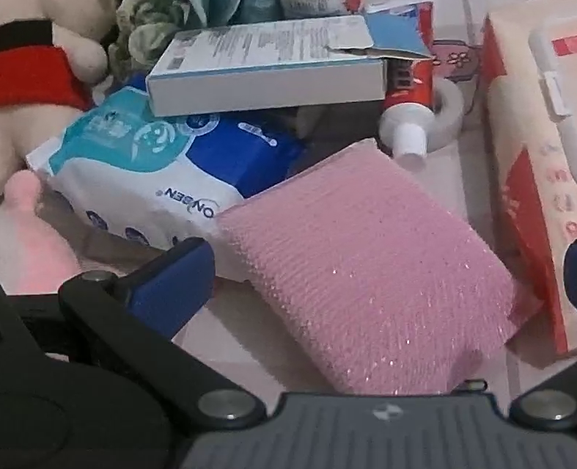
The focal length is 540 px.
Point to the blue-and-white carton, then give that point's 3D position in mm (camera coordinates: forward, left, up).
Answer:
(270, 69), at (232, 9, 71)

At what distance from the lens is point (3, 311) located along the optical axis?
0.259 ft

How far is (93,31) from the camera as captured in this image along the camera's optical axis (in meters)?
0.328

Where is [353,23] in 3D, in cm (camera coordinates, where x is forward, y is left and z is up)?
(26.4, -3.2, 10.7)

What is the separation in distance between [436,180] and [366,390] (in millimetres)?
127

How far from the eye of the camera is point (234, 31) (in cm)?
27.4

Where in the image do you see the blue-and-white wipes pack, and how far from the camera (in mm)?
[168,161], 237 mm

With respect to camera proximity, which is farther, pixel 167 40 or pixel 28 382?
pixel 167 40

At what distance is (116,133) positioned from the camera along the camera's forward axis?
25.0 cm

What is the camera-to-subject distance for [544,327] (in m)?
0.204

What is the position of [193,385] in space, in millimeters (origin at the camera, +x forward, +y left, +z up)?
(67, 12, -19)

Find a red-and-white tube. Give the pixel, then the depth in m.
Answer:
(410, 102), 0.240 m

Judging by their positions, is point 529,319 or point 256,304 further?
point 256,304

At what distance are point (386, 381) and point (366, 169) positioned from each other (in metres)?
0.085

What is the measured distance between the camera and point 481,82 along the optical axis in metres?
0.290

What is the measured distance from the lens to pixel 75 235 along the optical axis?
296 millimetres

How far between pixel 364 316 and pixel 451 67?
0.190m

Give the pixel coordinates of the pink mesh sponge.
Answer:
(373,256)

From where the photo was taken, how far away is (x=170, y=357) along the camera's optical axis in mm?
73

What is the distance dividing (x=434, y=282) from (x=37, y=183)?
0.205 meters

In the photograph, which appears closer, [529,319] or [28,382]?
[28,382]
